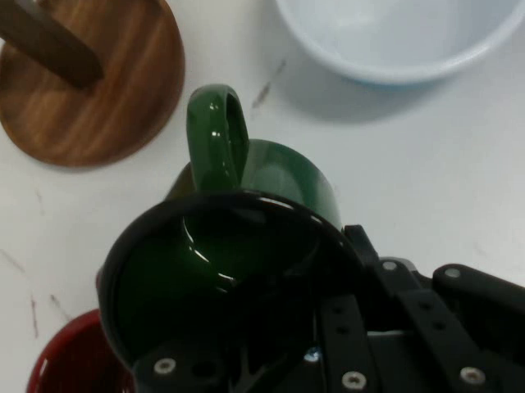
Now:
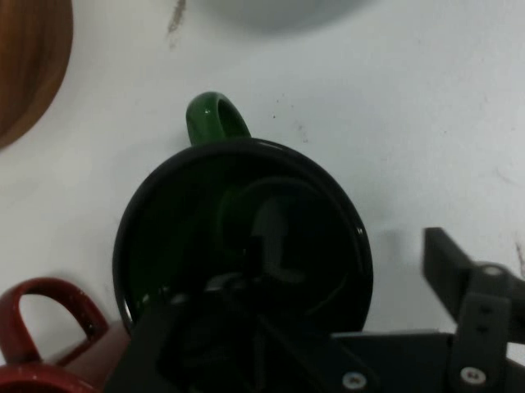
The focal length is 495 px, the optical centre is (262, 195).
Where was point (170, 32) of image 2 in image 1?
[253, 107]
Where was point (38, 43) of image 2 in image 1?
[159, 98]
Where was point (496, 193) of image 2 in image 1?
[471, 261]
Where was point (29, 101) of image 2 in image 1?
[142, 136]
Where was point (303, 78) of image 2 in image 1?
[344, 155]
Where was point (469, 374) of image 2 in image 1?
on the gripper
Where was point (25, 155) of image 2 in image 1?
[126, 175]
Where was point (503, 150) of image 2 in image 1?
[479, 231]
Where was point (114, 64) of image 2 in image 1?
hidden
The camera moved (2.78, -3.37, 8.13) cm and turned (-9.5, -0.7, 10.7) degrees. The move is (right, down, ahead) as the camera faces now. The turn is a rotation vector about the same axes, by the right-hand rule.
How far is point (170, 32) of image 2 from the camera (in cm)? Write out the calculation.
In image 1: (253, 107)
Lens distortion: small
With the camera's turn undone = (253, 107) rotated by (9.5, 0.7, -10.7) degrees = (234, 22)
Shift in x = 234 - 170 = 64 px
Pixels from centre = 234 - 262 = -28 px
Depth = (focal length × move right - pixels from centre × move ahead) / shift = (495 × 2.78 - (-28) × 8.13) / 64 = (1376.1 - (-227.64)) / 64 = 1603.74 / 64 = 25.1 cm
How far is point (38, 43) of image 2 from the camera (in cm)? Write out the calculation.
In image 1: (159, 98)
Lens distortion: small
With the camera's turn undone = (159, 98) rotated by (9.5, 0.7, -10.7) degrees = (136, 32)
Shift in x = 136 - 38 = 98 px
Pixels from centre = 136 - 262 = -126 px
Depth = (focal length × move right - pixels from centre × move ahead) / shift = (495 × 2.78 - (-126) × 8.13) / 98 = (1376.1 - (-1024.38)) / 98 = 2400.48 / 98 = 24.5 cm
